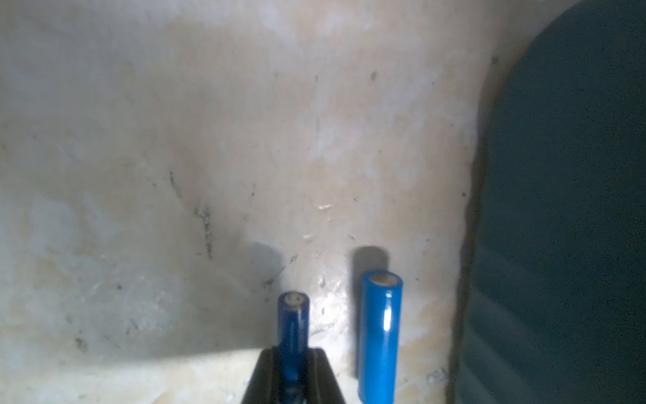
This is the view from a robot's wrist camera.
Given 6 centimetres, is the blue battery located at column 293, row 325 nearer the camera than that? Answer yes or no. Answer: No
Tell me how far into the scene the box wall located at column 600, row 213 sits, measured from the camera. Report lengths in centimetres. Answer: 6.6 centimetres
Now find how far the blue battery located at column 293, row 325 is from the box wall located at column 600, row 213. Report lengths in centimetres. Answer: 7.8 centimetres
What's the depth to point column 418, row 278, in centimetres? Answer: 11.2 centimetres
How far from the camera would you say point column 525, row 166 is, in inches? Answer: 3.4 inches
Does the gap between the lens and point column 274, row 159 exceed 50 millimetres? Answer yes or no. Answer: Yes
